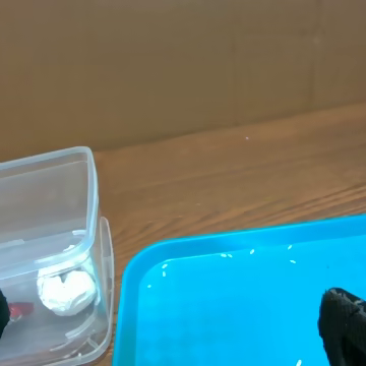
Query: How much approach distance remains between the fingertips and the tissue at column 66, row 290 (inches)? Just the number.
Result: 5.7
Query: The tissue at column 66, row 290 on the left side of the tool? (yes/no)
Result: yes
